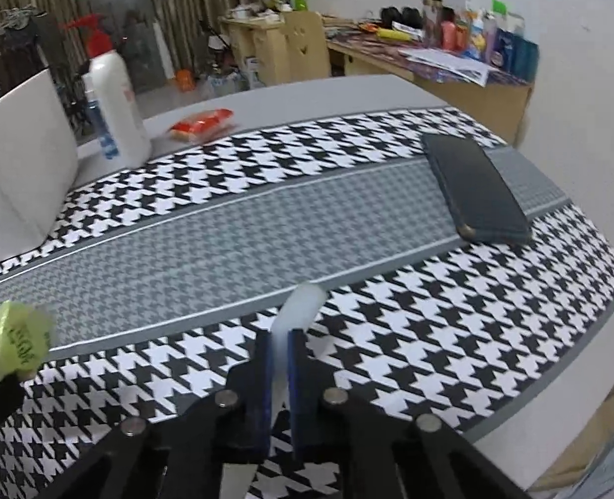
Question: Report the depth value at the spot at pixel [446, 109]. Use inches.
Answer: 15.8 in

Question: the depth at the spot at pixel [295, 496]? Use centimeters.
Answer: 11.1 cm

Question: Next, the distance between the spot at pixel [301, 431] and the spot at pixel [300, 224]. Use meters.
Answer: 0.179 m

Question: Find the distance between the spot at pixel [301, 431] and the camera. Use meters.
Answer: 0.067 m

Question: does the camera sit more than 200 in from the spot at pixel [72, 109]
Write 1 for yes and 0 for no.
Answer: 0

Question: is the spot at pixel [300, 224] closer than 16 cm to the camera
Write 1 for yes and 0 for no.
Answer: 0

